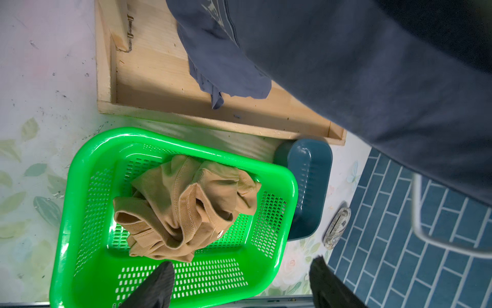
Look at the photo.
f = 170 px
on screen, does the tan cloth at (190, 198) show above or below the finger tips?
above

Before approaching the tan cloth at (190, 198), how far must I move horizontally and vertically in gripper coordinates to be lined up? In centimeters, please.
left 7.9cm, down 7.9cm

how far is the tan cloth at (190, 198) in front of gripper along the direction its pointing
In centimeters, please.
approx. 16.0cm

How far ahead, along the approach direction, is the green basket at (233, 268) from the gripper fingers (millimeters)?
approx. 195mm

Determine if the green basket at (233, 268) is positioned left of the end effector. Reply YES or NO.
YES

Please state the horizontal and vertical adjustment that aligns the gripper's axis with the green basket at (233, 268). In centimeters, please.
left 1.6cm, down 29.5cm

